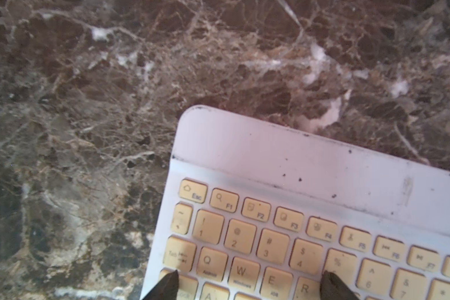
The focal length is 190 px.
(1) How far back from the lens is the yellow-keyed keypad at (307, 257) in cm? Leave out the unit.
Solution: 9.9
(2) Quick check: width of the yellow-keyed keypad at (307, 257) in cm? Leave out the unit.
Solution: 1.6
